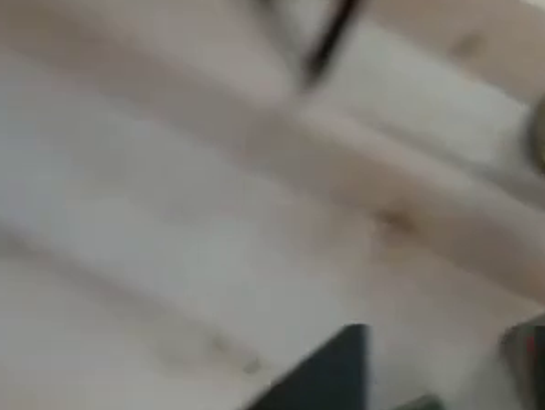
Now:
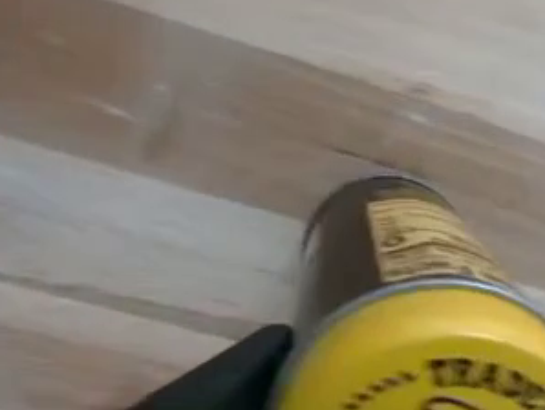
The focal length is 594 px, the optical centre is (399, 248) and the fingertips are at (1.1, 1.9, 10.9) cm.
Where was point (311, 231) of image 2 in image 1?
[537, 110]
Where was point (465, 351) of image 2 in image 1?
out of view
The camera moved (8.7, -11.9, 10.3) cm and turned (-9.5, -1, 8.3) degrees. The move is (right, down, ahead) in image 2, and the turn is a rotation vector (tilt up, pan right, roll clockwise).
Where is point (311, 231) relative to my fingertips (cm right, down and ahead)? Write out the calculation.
In image 1: (537, 110)
Lens distortion: small
Without the rotation = (537, 110) rotated by (9.5, 1, -8.3) degrees = (526, -20)
Parallax in y = -20 - 231 = -251 px
Pixels from centre = -20 - 248 = -268 px
Depth = (focal length × move down - pixels from centre × move ahead) / parallax = (594 × (-11.9) - (-268) × 10.3) / (-251) = (-7068.6 - (-2760.4)) / (-251) = -4308.2 / (-251) = 17.2 cm
Right of the camera = (x - centre x) × depth / focal length = (311 - 399) × 17.2 / 594 = -2.5 cm
Down from the camera = (y - centre y) × depth / focal length = (231 - 248) × 17.2 / 594 = -0.5 cm
Offset = (right, down, depth) - fingertips = (-2.5, -0.5, 17.2) - (1.1, 1.9, 10.9) = (-3.6, -2.4, 6.3) cm
If I closed now, would that point be between the fingertips? no
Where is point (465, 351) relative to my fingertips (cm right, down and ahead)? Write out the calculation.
In image 1: out of view, so can't triangulate
Depth ≈ 7.4 cm
Right of the camera = (x - centre x) × depth / focal length = (465 - 399) × 7.4 / 594 = 0.8 cm
Down from the camera = (y - centre y) × depth / focal length = (351 - 248) × 7.4 / 594 = 1.3 cm
Offset = (right, down, depth) - fingertips = (0.8, 1.3, 7.4) - (1.1, 1.9, 10.9) = (-0.3, -0.6, -3.5) cm
If I closed now, would that point be between the fingertips? maybe
